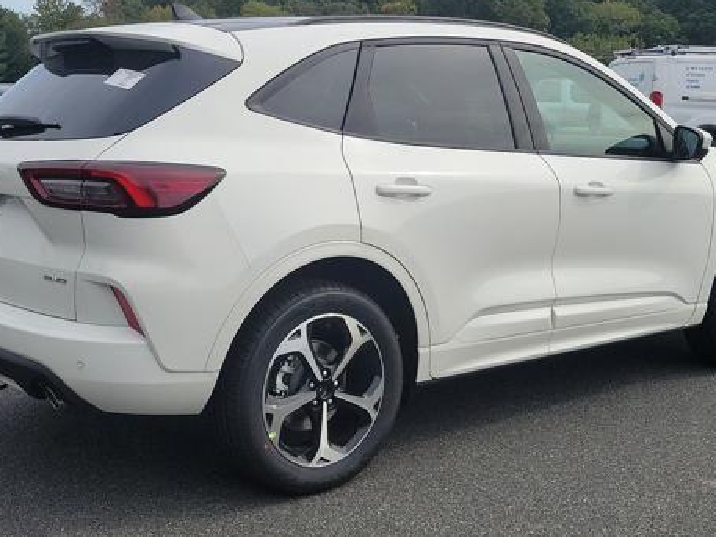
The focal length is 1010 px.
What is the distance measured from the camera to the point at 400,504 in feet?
11.7

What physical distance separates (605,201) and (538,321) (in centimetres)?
66

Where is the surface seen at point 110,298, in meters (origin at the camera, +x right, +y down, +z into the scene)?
(-0.78, 0.09, 3.19)

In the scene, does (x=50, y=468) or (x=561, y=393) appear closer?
(x=50, y=468)

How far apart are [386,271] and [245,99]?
80cm

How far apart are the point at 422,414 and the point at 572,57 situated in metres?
1.76

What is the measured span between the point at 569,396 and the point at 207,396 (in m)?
2.14

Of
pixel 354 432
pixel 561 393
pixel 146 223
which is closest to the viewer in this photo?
pixel 146 223

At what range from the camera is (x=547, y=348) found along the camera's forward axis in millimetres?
4327

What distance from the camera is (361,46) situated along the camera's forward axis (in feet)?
12.6

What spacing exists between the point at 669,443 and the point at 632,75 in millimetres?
15486

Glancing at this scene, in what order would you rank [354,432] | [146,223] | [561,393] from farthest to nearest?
[561,393]
[354,432]
[146,223]

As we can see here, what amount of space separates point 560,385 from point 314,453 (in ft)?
6.00

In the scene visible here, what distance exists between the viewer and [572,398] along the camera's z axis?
15.8 feet

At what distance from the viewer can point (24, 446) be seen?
4.11 meters

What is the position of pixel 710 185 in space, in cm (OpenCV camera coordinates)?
(174, -41, 496)

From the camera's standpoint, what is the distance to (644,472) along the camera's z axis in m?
3.86

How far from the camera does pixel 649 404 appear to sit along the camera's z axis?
4.72 metres

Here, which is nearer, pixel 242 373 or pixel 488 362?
pixel 242 373

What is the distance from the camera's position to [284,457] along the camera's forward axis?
353 centimetres

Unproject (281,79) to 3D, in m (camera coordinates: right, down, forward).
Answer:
(-0.27, -0.67, 3.56)

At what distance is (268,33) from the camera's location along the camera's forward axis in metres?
3.66

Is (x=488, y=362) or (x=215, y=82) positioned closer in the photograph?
(x=215, y=82)
